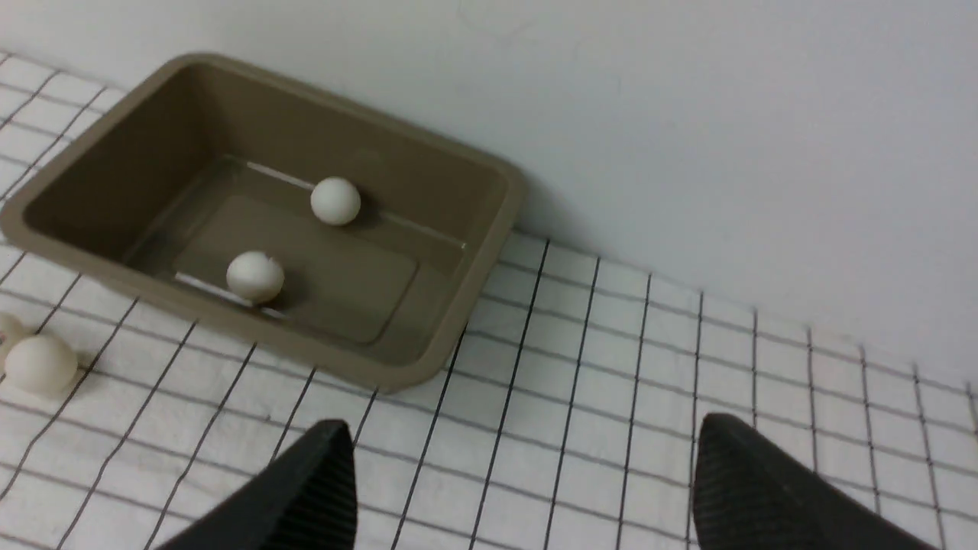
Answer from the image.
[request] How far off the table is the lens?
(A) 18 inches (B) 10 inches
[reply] A
